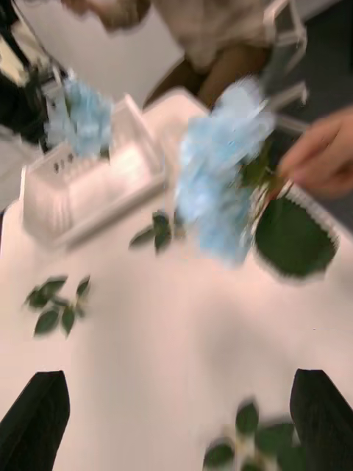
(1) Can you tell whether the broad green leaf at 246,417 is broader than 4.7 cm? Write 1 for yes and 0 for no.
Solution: 0
